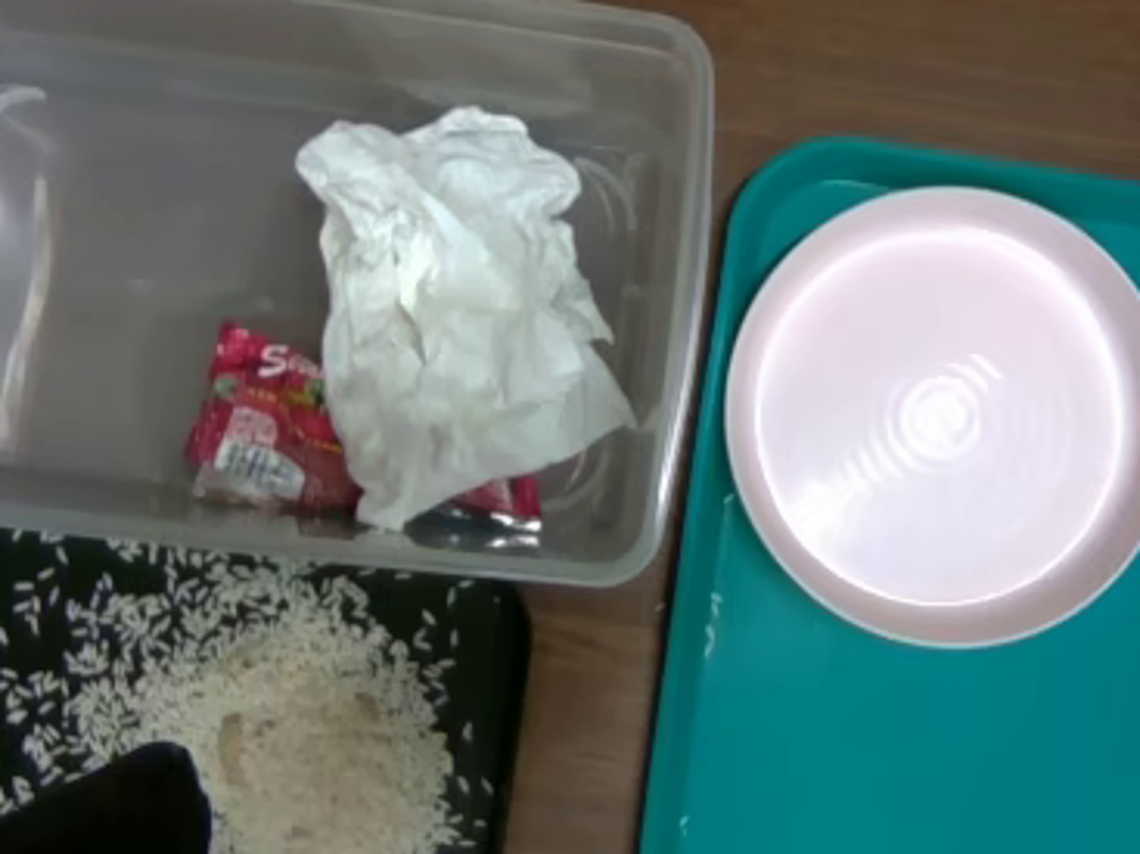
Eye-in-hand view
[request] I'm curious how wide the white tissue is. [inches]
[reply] Roughly 3.9 inches.
